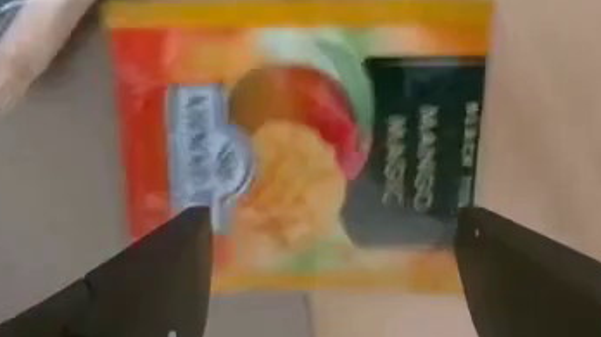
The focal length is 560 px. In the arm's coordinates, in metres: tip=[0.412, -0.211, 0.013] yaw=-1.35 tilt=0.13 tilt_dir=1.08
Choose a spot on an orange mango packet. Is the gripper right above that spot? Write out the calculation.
Orange mango packet: pixel (301, 146)
Going straight down, the gripper lands at: (341, 206)
Offset right in the image ≈ -0.009 m
Offset up in the image ≈ 0.013 m
Image right, in the arm's axes = (cos(yaw), sin(yaw)) = (cos(-1.35), sin(-1.35)) = (0.219, -0.976)
Image up, in the arm's axes = (-sin(yaw), cos(yaw)) = (0.976, 0.219)
Move = offset right × image right + offset up × image up = -0.009 × (0.219, -0.976) + 0.013 × (0.976, 0.219) = (0.011, 0.012) m
New position = tip + move = (0.412, -0.211) + (0.011, 0.012) = (0.423, -0.199) m
Distance to move = √(0.011² + 0.012²) = 0.016 m
Lined up (within 0.02 m)? 0.016 < 0.02, so yes
